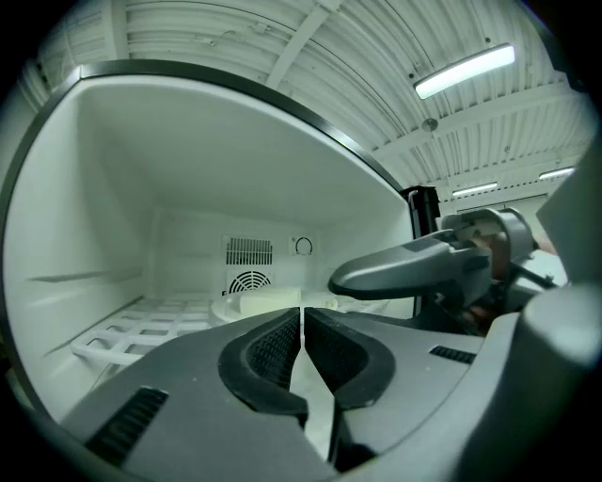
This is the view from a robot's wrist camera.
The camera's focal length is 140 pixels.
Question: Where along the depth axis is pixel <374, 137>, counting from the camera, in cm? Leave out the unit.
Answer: 194.9

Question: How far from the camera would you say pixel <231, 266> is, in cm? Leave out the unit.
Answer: 23.8

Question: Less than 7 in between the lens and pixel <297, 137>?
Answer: Yep.

